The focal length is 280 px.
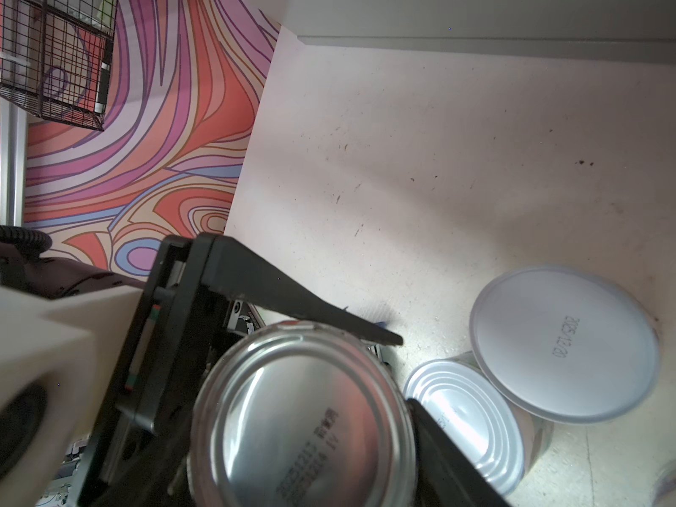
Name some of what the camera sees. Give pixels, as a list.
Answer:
- small can (298, 417)

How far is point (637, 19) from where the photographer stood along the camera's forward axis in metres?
0.173

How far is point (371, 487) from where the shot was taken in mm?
73

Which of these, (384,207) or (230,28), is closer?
(384,207)

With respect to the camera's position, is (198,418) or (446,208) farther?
(446,208)

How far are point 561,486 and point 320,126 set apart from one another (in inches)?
16.40

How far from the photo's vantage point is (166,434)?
0.215 ft

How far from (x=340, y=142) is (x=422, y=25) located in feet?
0.493

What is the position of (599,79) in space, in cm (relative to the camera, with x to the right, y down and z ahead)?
(16.9, -10.7, 21.2)

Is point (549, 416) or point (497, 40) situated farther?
point (497, 40)

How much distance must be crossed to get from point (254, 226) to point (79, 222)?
0.361 m

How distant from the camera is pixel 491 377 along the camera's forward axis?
181 millimetres

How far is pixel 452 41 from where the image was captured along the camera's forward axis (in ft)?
0.881

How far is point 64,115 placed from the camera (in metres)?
0.405

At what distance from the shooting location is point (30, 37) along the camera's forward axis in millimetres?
363

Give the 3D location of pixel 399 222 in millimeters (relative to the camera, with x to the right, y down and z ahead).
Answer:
(61, -31, 308)

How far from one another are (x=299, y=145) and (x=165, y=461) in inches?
17.45

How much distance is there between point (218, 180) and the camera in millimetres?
652
